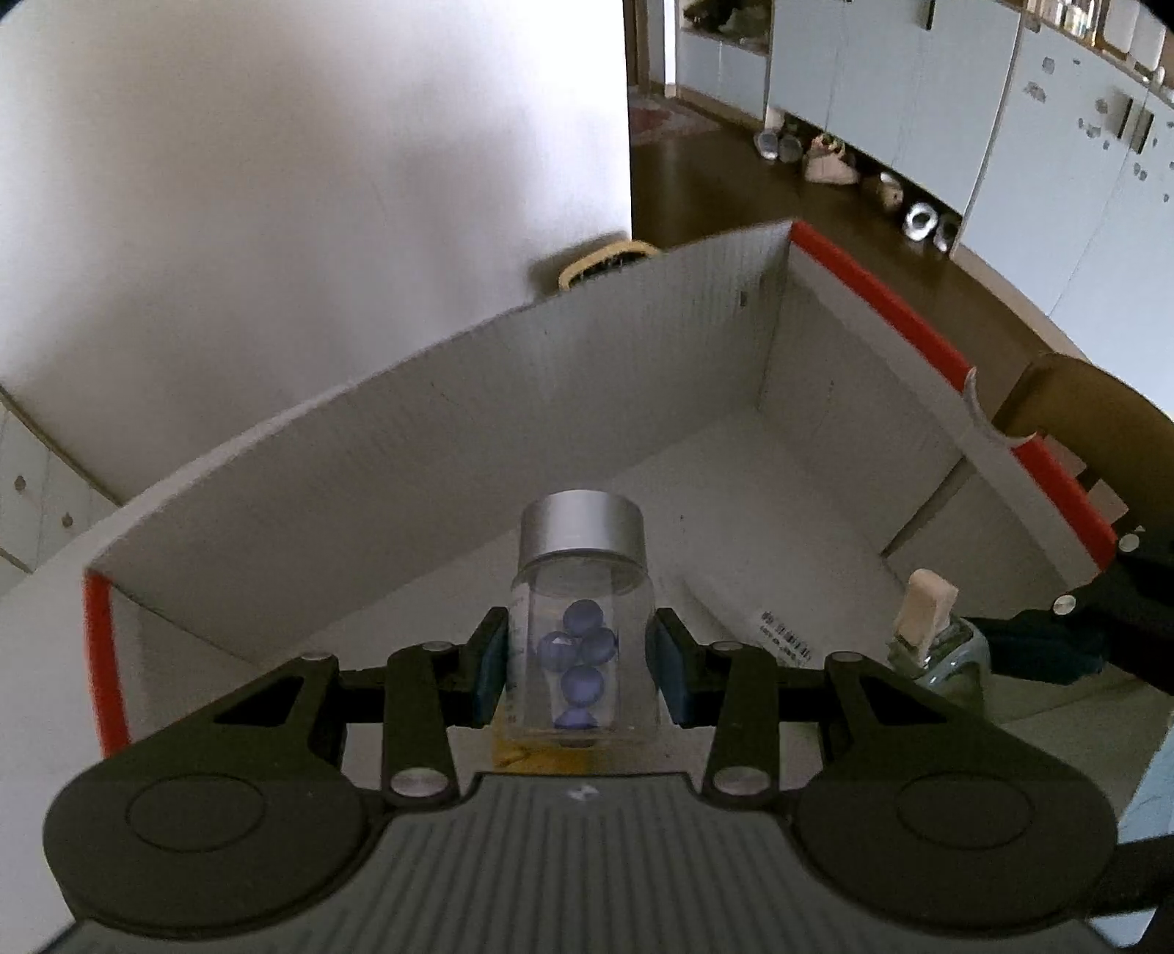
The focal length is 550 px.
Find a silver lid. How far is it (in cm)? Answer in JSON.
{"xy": [572, 521], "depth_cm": 14.1}
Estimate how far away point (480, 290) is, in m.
1.077
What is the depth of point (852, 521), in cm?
22.6
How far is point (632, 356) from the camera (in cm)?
19.7
